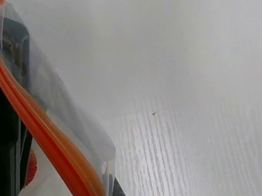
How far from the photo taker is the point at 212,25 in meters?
0.31

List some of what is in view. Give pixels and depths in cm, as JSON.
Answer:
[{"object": "zip strip", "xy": [34, 122], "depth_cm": 10.1}]

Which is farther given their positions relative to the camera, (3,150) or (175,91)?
(175,91)

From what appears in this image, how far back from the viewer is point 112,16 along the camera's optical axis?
29.8cm

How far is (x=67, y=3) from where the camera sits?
0.961 ft

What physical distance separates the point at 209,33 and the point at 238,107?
0.237ft

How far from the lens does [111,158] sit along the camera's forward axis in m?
0.28

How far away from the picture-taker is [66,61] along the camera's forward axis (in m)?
0.28

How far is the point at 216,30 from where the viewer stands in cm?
31.1

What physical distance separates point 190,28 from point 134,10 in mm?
54

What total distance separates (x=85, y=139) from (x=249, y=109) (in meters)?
0.15

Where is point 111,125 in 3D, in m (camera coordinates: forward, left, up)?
(0.282, 0.018, -0.025)

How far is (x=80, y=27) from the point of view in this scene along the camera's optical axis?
0.29 metres

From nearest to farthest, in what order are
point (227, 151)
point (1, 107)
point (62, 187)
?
point (1, 107), point (62, 187), point (227, 151)

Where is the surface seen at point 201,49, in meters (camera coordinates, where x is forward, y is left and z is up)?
(0.306, -0.062, 0.043)

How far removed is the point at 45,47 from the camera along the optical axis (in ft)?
0.93

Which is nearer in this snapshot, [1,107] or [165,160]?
[1,107]

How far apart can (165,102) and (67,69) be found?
90 mm
